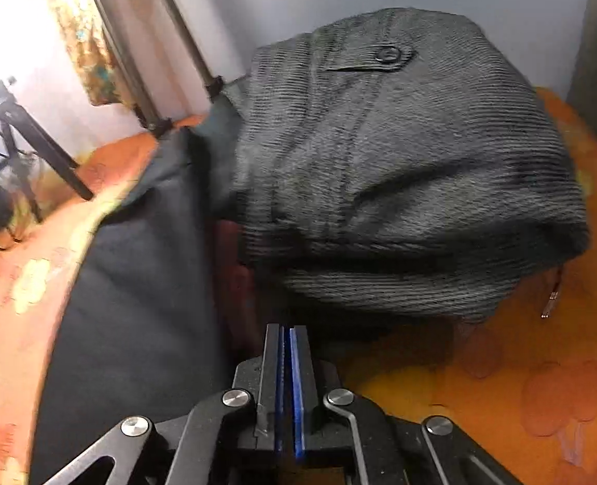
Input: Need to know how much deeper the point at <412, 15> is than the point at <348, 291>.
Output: 5.9cm
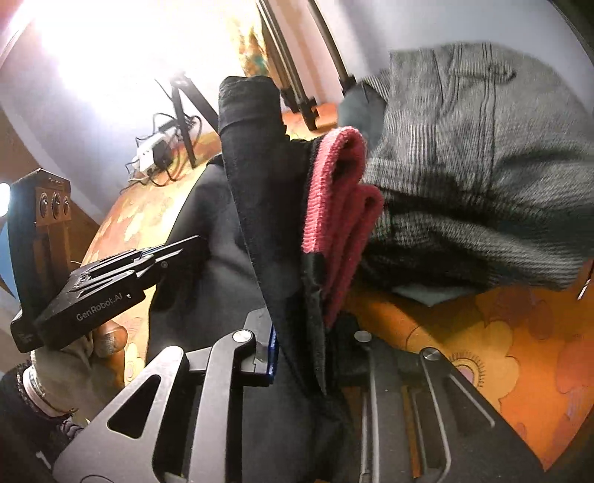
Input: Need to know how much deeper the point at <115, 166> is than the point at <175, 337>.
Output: 54.7cm
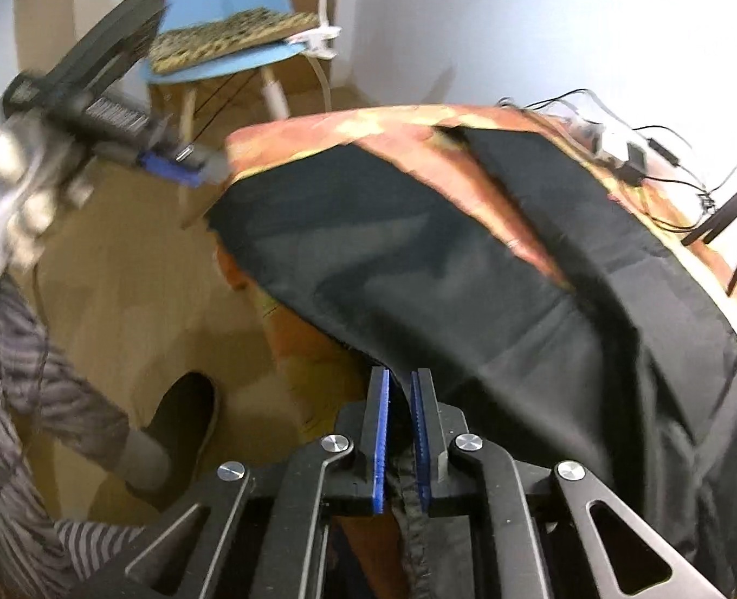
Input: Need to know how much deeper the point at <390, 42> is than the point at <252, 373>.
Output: 46.7cm
